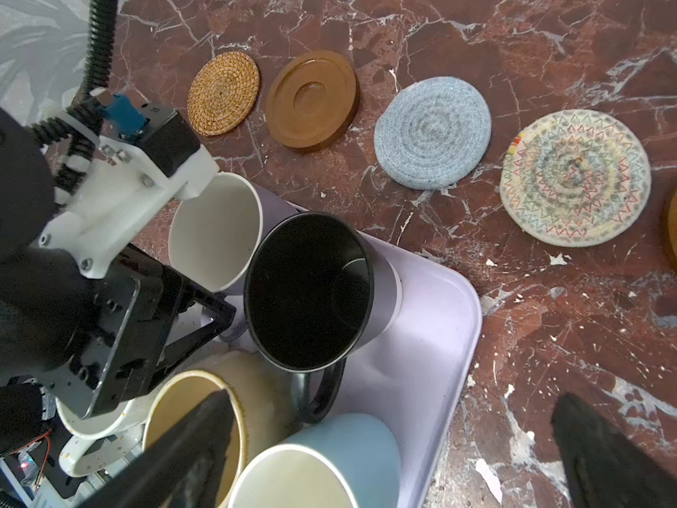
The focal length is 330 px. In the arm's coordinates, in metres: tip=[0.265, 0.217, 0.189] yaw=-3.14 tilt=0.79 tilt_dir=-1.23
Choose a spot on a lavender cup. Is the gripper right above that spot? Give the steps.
Lavender cup: pixel (214, 230)
Where the gripper would land: (456, 350)
Offset right in the image ≈ -0.192 m
Offset up in the image ≈ 0.092 m
Image right, in the arm's axes = (cos(yaw), sin(yaw)) = (cos(-3.14), sin(-3.14)) = (-1.000, -0.002)
Image up, in the arm's axes = (-sin(yaw), cos(yaw)) = (0.002, -1.000)
Move = offset right · image right + offset up · image up = -0.192 · (-1.000, -0.002) + 0.092 · (0.002, -1.000) = (0.192, -0.092) m
Target = tip + move = (0.265, 0.217) + (0.192, -0.092) = (0.457, 0.125) m
Length of the move = √(0.192² + (-0.092)²) = 0.213 m
Lined up (within 0.02 m)? 0.213 ≥ 0.02, so no
